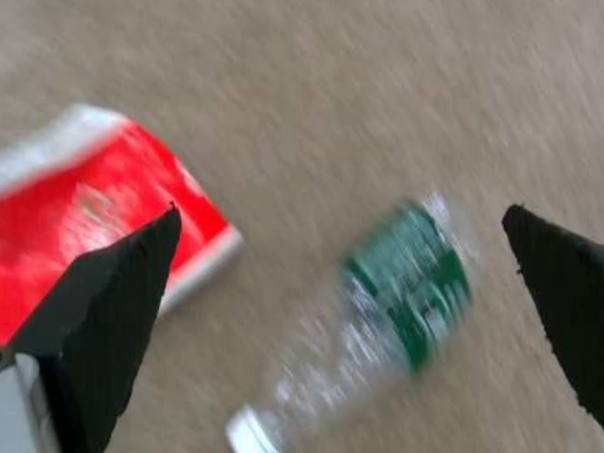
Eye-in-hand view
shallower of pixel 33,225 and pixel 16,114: pixel 33,225
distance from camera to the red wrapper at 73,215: 0.241m
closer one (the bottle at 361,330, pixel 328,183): the bottle at 361,330
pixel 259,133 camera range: 0.296m
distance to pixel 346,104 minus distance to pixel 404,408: 0.067m
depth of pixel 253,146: 0.293m
